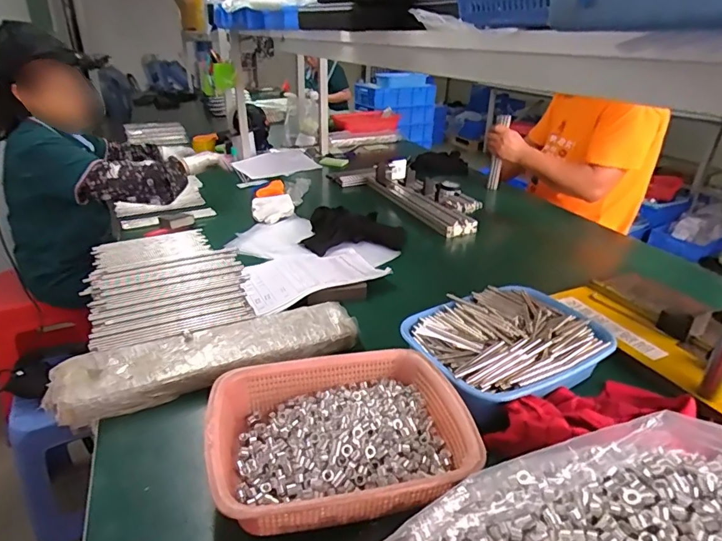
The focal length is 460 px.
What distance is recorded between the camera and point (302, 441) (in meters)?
0.532

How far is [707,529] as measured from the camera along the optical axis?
1.228ft

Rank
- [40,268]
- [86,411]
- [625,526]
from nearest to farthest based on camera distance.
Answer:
1. [625,526]
2. [86,411]
3. [40,268]

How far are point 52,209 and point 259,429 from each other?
0.907 meters

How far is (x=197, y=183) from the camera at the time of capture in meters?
1.384

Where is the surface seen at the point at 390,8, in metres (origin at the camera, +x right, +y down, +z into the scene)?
(0.038, -0.348, 0.618)

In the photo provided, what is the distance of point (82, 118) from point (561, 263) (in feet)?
4.542

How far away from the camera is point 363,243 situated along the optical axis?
1098 mm

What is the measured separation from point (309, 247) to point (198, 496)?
64.7cm

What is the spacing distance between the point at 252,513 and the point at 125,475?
0.203 meters

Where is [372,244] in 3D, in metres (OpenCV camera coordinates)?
(0.027, -0.062, 1.108)

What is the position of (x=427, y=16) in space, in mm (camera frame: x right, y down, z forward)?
(75, -291, 536)

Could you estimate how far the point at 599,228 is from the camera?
4.388 feet

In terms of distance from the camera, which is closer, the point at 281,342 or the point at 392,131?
the point at 281,342

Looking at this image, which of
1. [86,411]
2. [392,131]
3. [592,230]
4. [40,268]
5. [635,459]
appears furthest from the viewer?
[392,131]

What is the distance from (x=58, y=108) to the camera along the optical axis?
113.0cm

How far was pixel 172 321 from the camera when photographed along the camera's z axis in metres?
0.730

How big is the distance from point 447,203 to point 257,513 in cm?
97.7

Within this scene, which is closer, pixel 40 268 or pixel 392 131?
pixel 40 268

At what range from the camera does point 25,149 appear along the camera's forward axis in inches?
41.38

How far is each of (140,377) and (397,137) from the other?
1.638m

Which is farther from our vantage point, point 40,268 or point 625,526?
point 40,268

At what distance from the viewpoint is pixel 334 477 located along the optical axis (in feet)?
1.624
